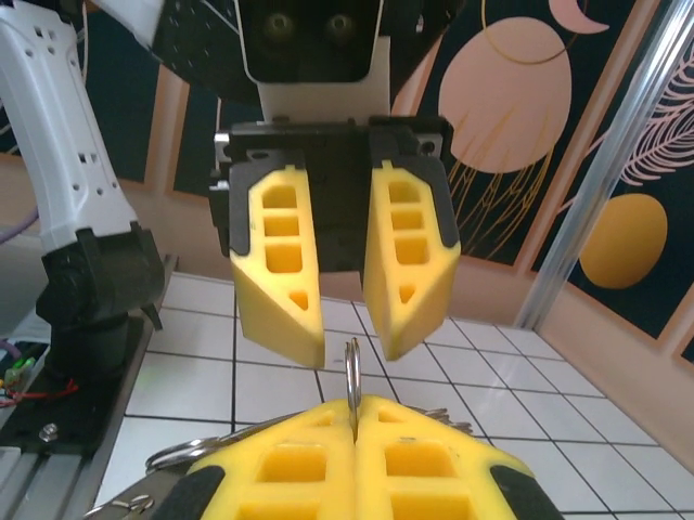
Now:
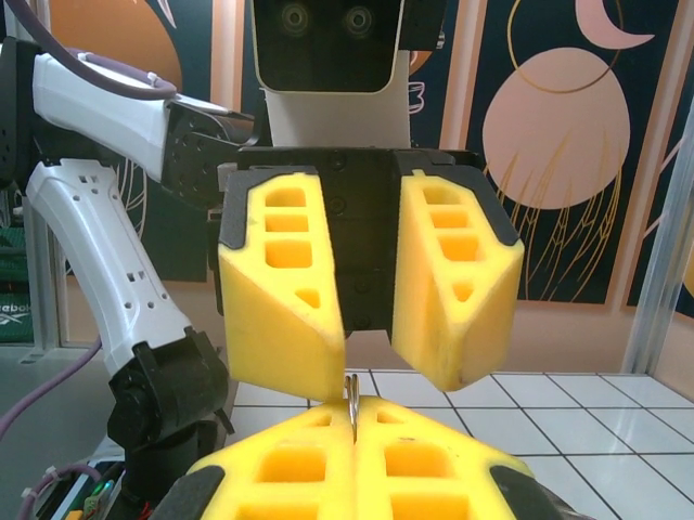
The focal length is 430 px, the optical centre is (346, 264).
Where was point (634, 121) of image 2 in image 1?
[574, 105]
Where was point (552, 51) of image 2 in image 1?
[519, 19]
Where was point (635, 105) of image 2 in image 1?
[578, 90]
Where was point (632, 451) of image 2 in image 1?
[507, 387]
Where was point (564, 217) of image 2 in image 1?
[496, 182]
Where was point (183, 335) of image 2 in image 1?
[129, 229]
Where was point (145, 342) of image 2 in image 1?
[90, 229]
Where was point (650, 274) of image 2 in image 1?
[555, 246]
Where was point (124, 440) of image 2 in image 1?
[53, 318]
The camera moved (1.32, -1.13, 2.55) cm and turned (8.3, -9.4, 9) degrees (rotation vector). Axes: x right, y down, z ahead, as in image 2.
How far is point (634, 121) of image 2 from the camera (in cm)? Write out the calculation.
In image 1: (574, 105)
Lens distortion: small
Without the rotation = (574, 105) rotated by (-8.3, 9.4, -9) degrees = (633, 120)
Parallax in x = 633 - 634 = -1 px, too small to triangulate
Depth ~ 70.0 cm
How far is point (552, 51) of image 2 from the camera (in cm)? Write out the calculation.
In image 1: (519, 19)
Lens distortion: small
Without the rotation = (519, 19) rotated by (-8.3, 9.4, -9) degrees = (553, 53)
Parallax in y = 53 - 51 = 2 px, too small to triangulate
Depth ~ 65.9 cm
